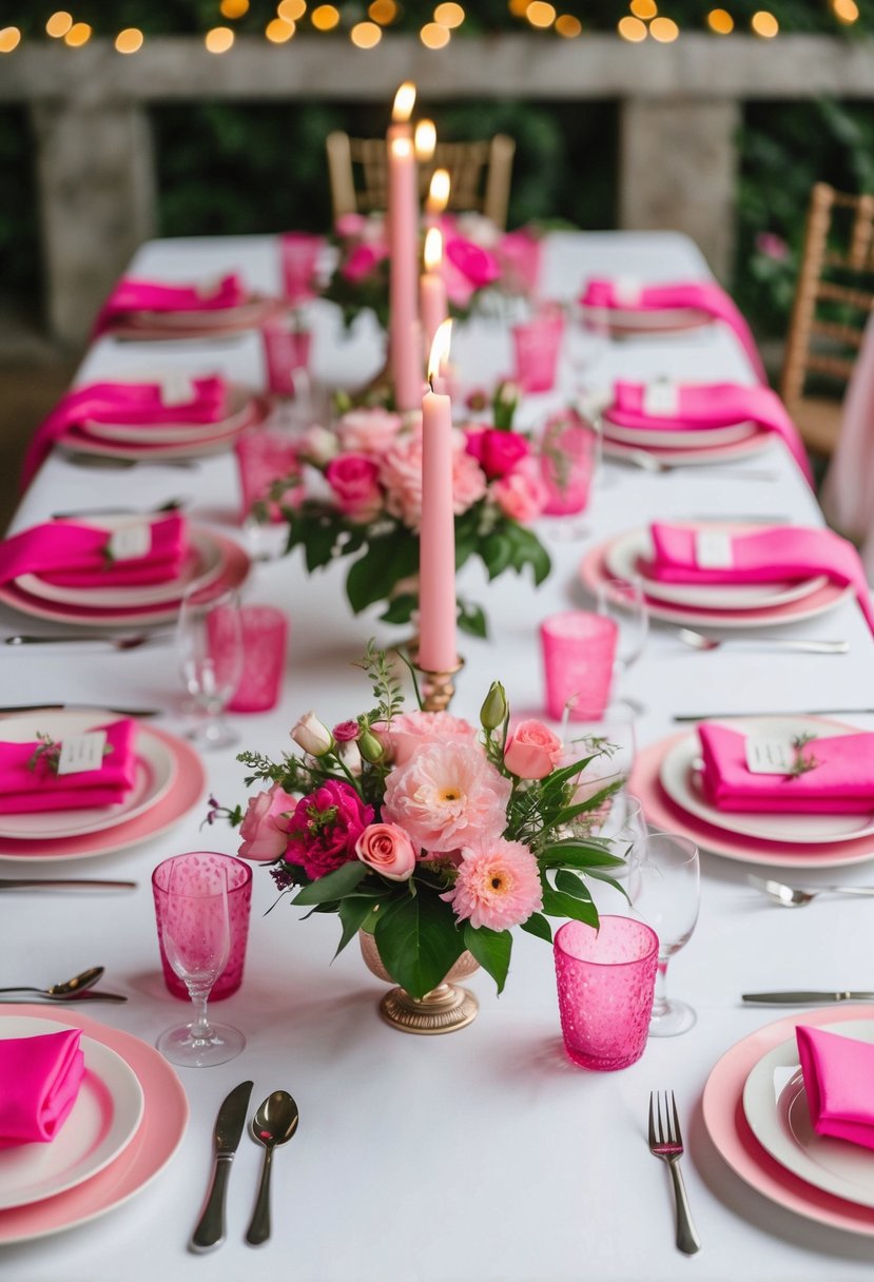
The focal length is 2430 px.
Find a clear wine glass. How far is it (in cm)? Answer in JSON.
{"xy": [196, 954], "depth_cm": 197.7}
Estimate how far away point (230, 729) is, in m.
2.432
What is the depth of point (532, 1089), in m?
1.966
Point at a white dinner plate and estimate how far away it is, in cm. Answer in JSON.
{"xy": [696, 594], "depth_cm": 264.9}
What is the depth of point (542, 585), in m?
2.739
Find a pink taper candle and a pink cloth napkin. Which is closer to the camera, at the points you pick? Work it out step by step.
Pink taper candle: pixel (439, 523), depth ≈ 208.1 cm
Pink cloth napkin: pixel (711, 411), depth ≈ 314.7 cm
Comparison: 208.1 < 314.7
Closer: pink taper candle
